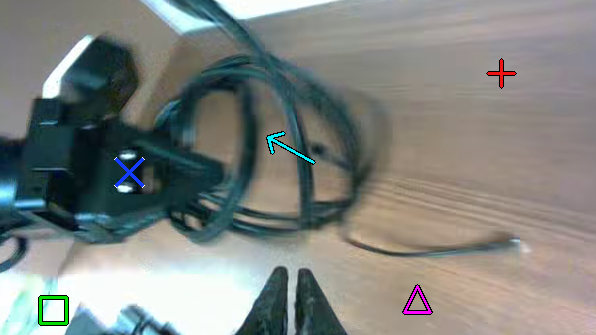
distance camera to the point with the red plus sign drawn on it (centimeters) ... 45.0
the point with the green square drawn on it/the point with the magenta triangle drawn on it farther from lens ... point with the green square drawn on it
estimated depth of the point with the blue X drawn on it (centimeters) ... 18.7
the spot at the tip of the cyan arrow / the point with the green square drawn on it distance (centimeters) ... 71.4
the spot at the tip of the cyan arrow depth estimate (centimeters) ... 64.4
